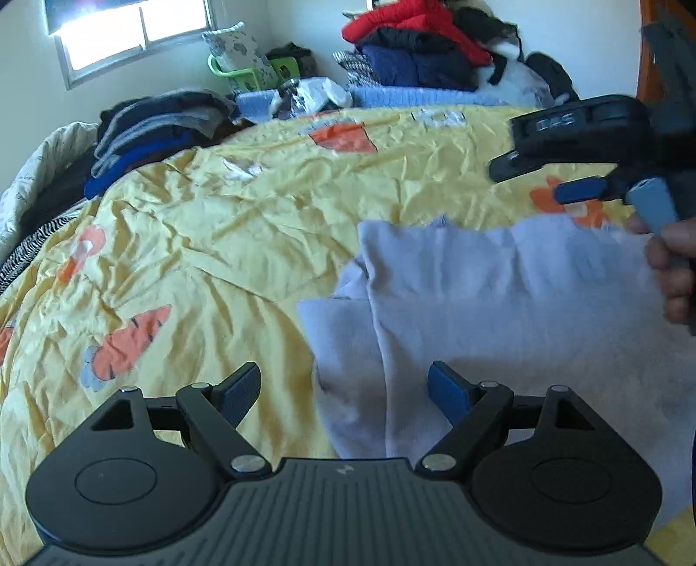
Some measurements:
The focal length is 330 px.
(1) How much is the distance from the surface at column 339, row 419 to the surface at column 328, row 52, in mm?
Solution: Just about 2519 millimetres.
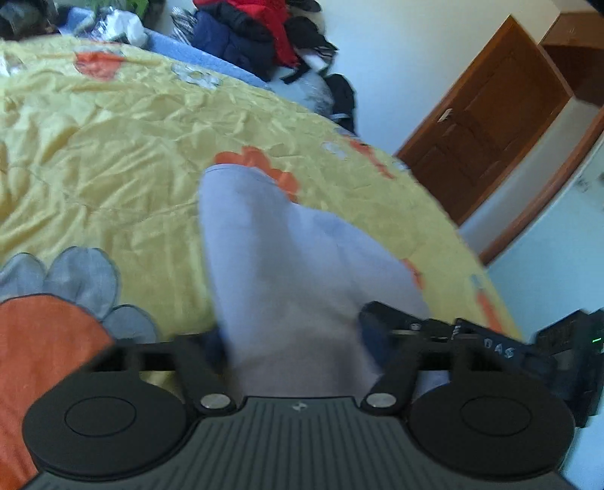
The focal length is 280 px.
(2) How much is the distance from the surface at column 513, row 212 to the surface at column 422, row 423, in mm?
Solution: Just about 2395 millimetres.
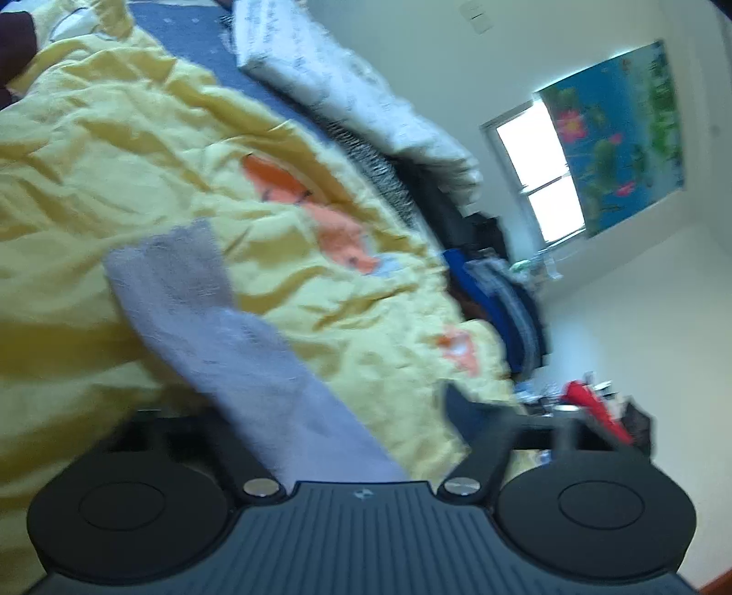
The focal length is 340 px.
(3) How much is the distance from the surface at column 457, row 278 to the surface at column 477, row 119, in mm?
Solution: Just about 1410 millimetres.
